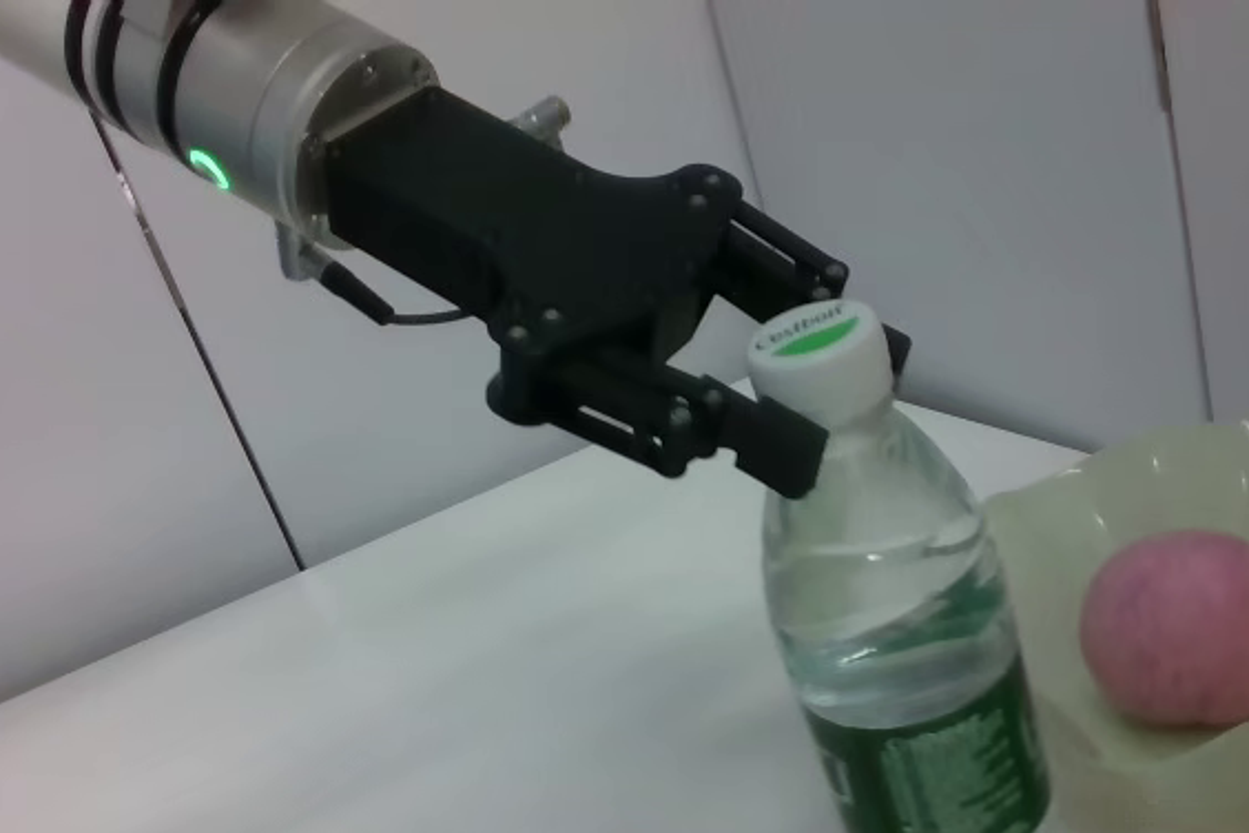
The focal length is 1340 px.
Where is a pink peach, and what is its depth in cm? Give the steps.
Position in the image: (1192, 628)
Edge pixels: (1193, 530), (1193, 725)
Apparent size = 725 - 530 = 195 px
True size ≈ 6.0 cm
Depth = focal length × true size / apparent size = 1340 × 6.0 / 195 = 41.2 cm
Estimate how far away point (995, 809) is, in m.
0.355
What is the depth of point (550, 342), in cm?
30.2
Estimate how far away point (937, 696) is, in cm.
33.7
